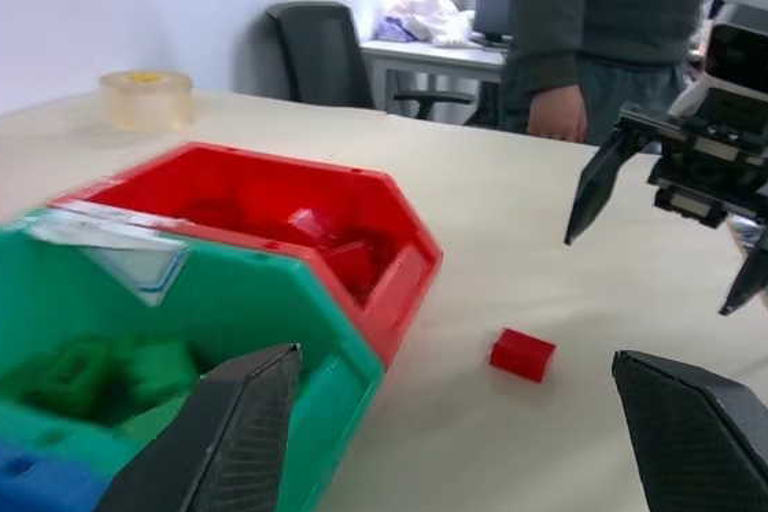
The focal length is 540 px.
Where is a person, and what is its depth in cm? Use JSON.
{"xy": [605, 56], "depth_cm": 89.5}
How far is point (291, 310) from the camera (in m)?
0.238
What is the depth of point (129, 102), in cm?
61.4
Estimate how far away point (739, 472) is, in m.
0.065
